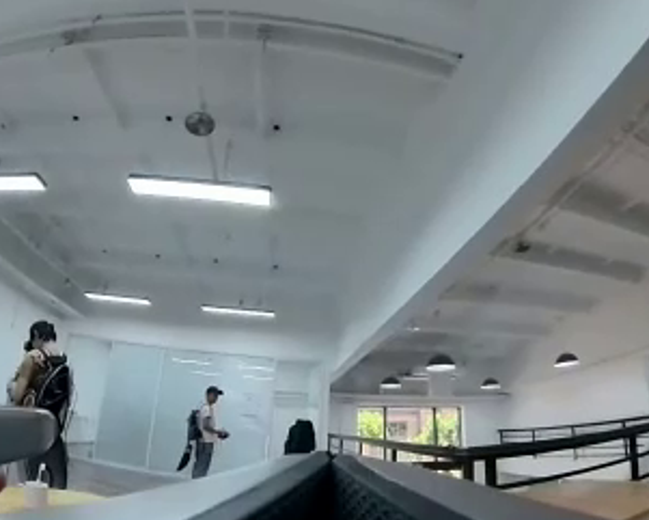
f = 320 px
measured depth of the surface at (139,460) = 1387 centimeters
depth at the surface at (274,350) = 1727 centimeters
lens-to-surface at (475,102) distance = 536 centimeters
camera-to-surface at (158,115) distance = 828 centimeters
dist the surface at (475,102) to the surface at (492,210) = 216 centimeters
